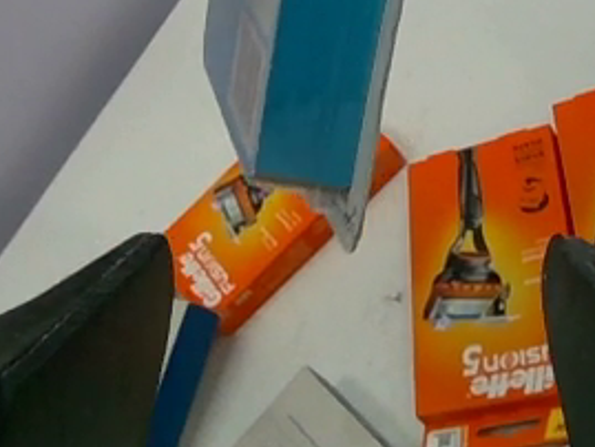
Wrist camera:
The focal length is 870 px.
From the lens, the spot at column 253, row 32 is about 19.0 cm away.
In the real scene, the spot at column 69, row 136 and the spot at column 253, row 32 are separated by 71.5 cm, point to point.
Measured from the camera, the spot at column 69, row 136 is 87.1 cm away.
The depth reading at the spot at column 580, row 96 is 53.3 cm.
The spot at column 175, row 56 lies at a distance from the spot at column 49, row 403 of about 75.6 cm.
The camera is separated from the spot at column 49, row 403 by 9.7 cm.
